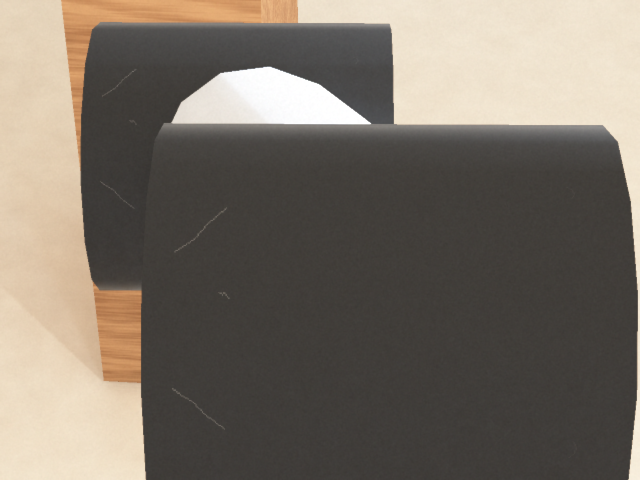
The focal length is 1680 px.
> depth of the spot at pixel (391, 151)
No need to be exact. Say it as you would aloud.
thirty centimetres
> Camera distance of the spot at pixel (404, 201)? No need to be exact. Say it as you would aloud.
twenty-nine centimetres
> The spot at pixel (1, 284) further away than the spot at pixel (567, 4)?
no
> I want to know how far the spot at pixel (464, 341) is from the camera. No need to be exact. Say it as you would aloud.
twenty-eight centimetres
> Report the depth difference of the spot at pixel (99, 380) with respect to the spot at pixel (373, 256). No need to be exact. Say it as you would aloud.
two hundred seven centimetres
